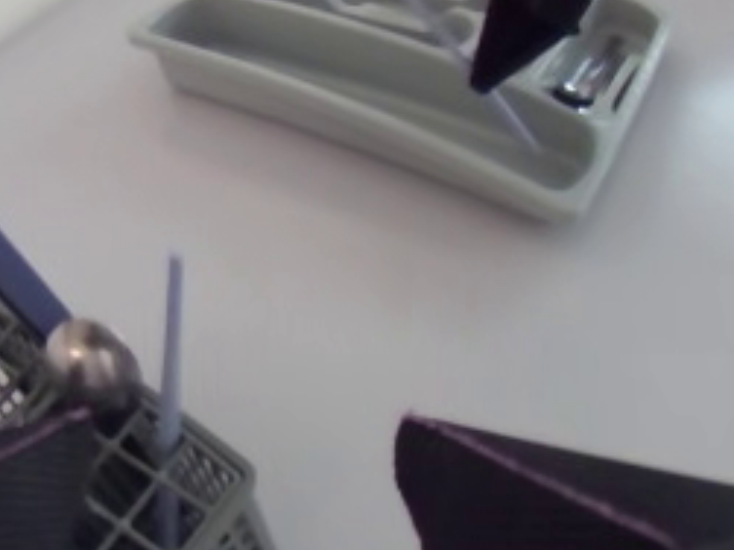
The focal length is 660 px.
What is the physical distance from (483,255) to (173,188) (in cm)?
20.8

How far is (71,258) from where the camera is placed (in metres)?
0.391

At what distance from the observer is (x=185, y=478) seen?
0.175 meters

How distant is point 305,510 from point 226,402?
72mm

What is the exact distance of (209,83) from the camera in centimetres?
46.7

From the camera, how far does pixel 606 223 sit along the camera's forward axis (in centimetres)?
38.9

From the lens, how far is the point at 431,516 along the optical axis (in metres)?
0.095

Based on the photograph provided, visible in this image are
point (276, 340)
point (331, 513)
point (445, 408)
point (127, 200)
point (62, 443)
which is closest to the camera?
point (62, 443)

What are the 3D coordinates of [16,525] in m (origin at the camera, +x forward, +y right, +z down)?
(0.069, -0.042, 0.032)

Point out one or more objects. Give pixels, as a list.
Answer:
- thin blue stick [171, 364]

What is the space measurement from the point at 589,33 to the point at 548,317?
281mm

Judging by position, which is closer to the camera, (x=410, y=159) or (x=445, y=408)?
(x=445, y=408)

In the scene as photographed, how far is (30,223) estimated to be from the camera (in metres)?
0.415

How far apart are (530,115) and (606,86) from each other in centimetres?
8.9

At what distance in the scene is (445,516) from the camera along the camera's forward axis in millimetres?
90

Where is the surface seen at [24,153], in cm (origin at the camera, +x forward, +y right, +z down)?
(47.0, -26.9, -9.8)

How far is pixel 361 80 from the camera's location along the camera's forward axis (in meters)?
0.479

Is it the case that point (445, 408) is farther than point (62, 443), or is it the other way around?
point (445, 408)
